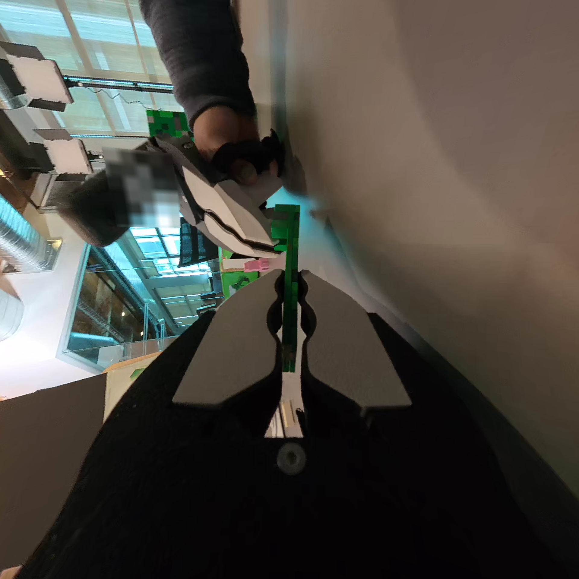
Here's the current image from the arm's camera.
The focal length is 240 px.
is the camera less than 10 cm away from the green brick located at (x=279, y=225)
no
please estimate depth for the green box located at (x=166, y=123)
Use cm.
34
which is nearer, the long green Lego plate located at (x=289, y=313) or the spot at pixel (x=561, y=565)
spot at pixel (x=561, y=565)
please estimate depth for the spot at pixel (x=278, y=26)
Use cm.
21
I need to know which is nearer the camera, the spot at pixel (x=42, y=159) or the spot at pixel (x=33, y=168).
spot at pixel (x=42, y=159)
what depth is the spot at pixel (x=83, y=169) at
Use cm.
167
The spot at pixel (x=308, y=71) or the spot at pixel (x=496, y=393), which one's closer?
spot at pixel (x=496, y=393)
